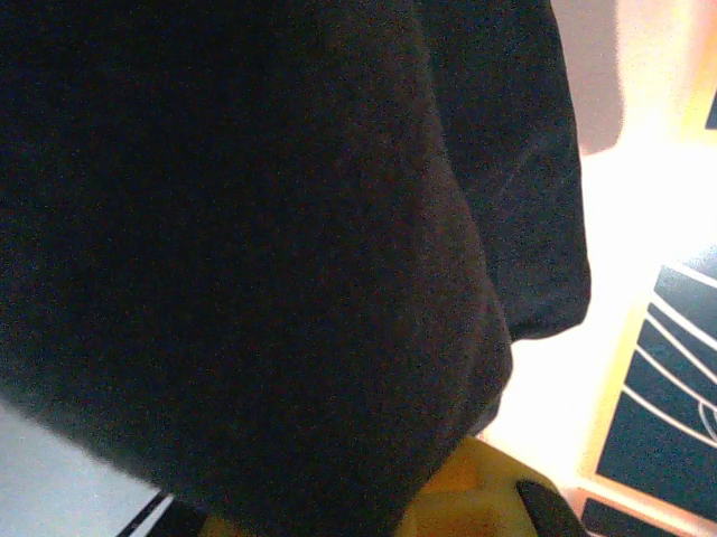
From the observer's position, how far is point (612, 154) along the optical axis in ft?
0.901

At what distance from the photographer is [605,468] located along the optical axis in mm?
429

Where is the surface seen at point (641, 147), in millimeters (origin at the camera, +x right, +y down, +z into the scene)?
(172, -75, 265)

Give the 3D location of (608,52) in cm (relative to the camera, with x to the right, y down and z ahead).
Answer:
(14.2, -12.3, 24.7)

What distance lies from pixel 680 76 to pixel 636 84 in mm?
20

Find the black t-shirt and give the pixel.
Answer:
(258, 246)

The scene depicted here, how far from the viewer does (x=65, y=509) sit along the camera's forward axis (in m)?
0.099

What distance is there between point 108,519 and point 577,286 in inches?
8.14

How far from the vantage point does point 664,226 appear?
28.3 centimetres

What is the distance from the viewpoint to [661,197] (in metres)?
0.275

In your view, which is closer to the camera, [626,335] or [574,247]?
[574,247]

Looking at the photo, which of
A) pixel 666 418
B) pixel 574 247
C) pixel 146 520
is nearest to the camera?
pixel 146 520

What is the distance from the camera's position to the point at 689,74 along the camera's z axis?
23.6 centimetres

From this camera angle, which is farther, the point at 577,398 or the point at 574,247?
the point at 577,398

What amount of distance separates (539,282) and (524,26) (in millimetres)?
108

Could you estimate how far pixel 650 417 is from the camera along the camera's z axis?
0.371 meters

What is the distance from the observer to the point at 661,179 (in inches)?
10.61

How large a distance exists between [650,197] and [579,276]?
114mm
